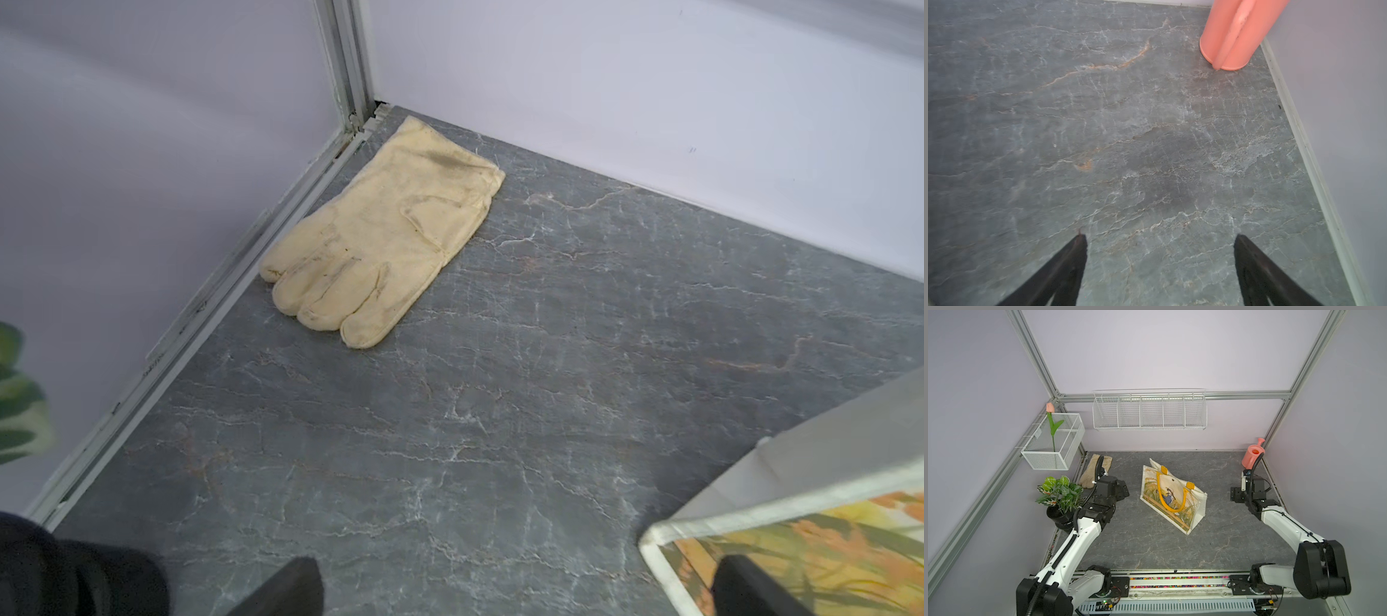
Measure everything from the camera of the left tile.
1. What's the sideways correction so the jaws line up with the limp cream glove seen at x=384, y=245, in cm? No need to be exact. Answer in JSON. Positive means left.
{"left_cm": 12}
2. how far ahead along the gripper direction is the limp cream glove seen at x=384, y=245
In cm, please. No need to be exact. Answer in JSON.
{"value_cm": 32}
